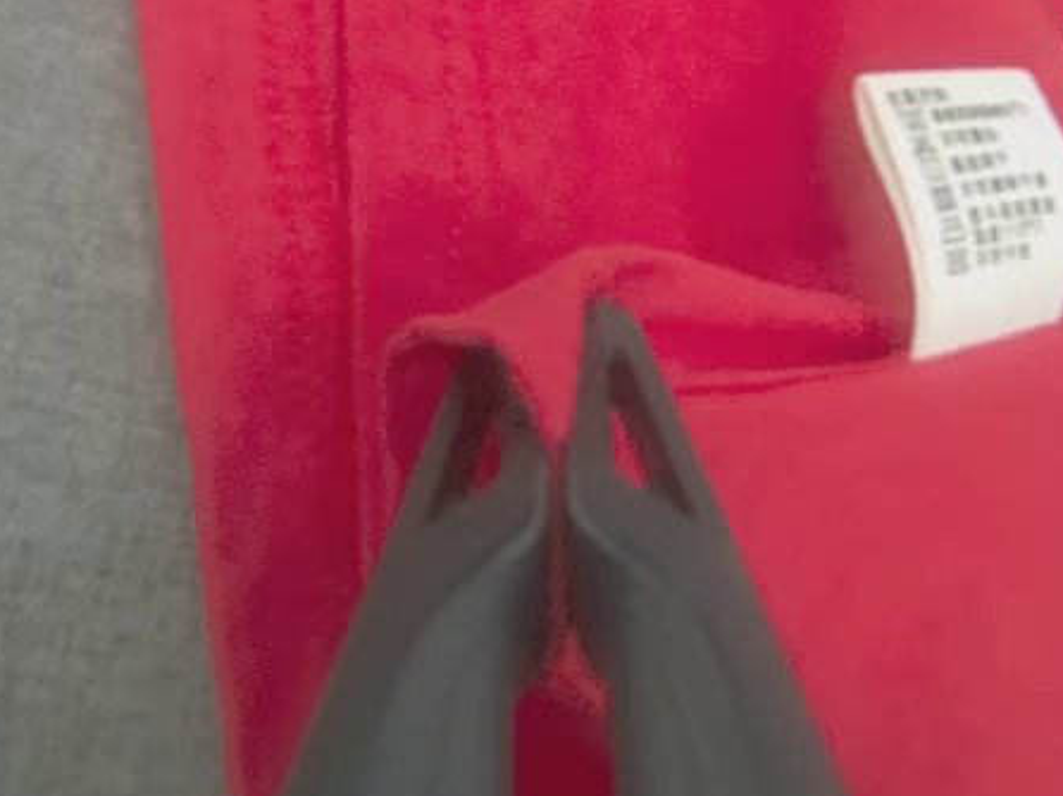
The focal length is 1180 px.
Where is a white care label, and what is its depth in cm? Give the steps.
Position in the image: (973, 158)
Opposite edges: (952, 69), (1012, 332)
Apparent span = sqrt((1012 - 952)^2 + (332 - 69)^2) = 270 px
Actual span ≈ 3.2 cm
Depth = focal length * actual span / apparent span = 1180 * 3.2 / 270 = 14.0 cm
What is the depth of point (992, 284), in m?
0.131
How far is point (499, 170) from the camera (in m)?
0.128
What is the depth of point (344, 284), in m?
0.116
